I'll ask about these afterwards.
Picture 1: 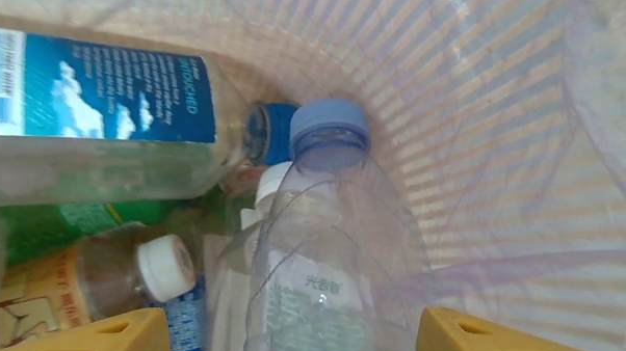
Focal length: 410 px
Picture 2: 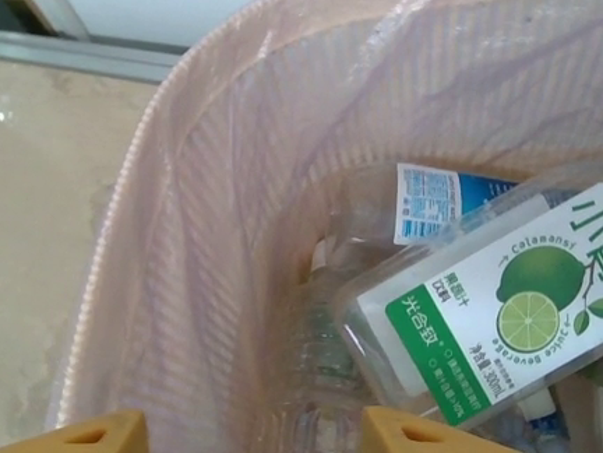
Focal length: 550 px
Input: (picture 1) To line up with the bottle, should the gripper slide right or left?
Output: left
